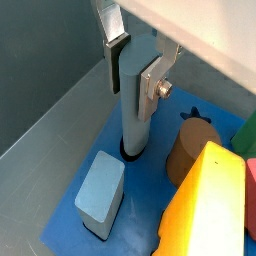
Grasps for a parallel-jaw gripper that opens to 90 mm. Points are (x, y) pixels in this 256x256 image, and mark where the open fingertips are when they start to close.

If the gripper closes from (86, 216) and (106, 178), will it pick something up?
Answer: No

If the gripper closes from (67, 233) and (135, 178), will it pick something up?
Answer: Yes

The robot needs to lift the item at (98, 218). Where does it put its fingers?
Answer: [[79, 253], [120, 158]]

